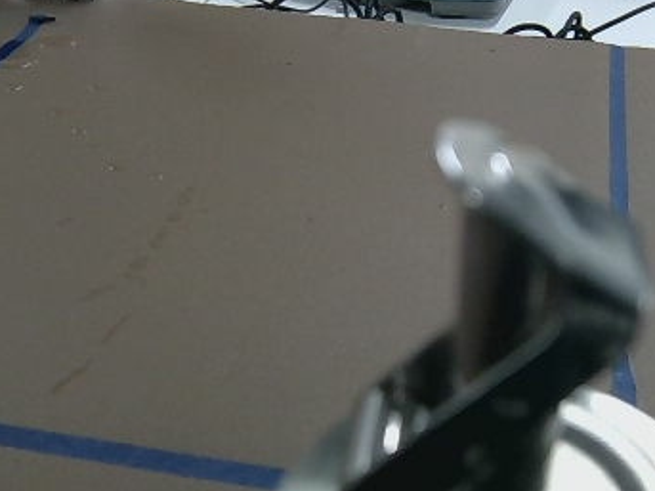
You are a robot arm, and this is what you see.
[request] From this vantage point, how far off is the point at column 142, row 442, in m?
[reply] Maybe 0.35 metres.
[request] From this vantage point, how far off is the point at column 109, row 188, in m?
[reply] Maybe 0.48 metres.
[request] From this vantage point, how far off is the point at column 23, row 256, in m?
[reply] Maybe 0.44 metres.
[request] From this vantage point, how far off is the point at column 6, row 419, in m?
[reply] Maybe 0.36 metres.
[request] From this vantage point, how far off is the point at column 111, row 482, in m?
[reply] Maybe 0.33 metres.
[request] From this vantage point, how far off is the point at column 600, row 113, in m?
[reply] Maybe 0.54 metres.
